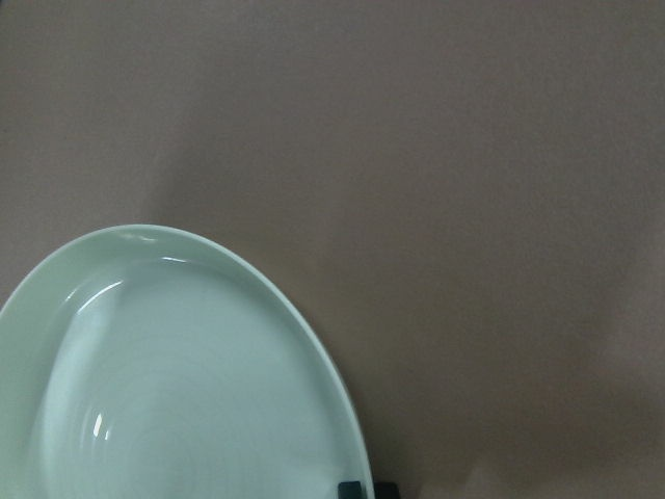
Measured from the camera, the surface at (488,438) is 0.15 m away.
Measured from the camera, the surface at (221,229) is 0.19 m away.
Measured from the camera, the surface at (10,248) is 0.24 m away.
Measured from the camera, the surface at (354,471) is 0.16 m away.
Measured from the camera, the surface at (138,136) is 0.21 m away.
